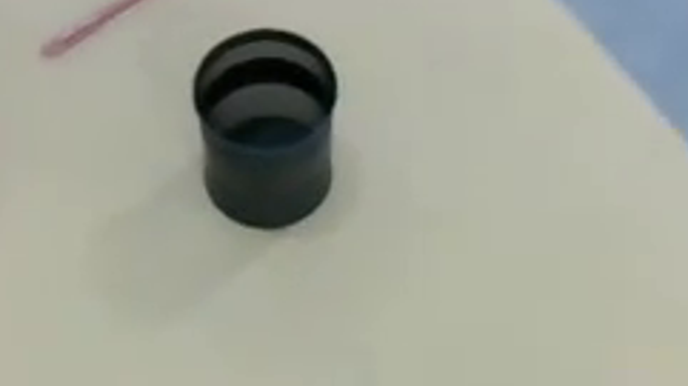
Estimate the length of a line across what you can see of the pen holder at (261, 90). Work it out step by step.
True span ~ 12.1 cm
Edges: (264, 30), (264, 227)
Span in pixels = 227 - 30 = 197 px
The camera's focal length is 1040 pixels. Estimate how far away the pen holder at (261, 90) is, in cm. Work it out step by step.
Depth = focal length * true span / span in pixels = 1040 * 12.1 / 197 = 63.9 cm
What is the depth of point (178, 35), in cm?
71.2
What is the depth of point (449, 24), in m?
0.704
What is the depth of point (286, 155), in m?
0.571
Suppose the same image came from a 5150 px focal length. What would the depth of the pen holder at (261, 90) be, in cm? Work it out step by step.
Depth = focal length * true span / span in pixels = 5150 * 12.1 / 197 = 316.3 cm
